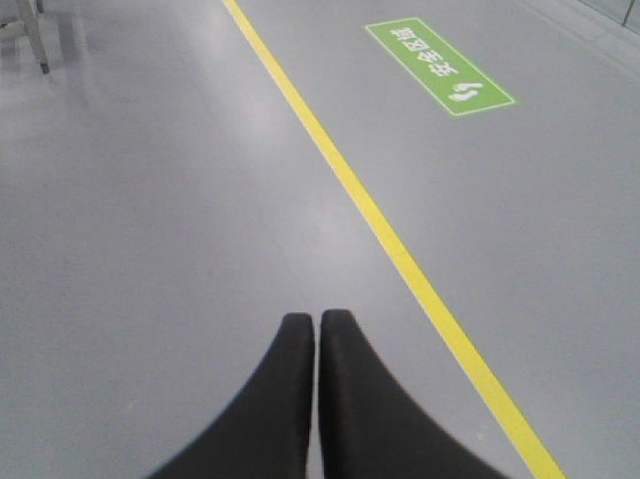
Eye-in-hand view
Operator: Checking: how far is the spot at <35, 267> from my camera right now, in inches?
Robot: Roughly 55.9 inches.
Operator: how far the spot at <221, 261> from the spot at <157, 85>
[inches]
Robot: Best guess: 40.7 inches.
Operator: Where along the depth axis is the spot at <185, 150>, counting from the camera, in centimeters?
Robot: Roughly 160.2 centimeters from the viewpoint.
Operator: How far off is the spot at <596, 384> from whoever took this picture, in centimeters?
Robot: 114.1 centimeters from the camera.
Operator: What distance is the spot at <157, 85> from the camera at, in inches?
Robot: Looks like 80.6 inches.
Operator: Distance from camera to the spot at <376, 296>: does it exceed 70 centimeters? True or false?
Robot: true
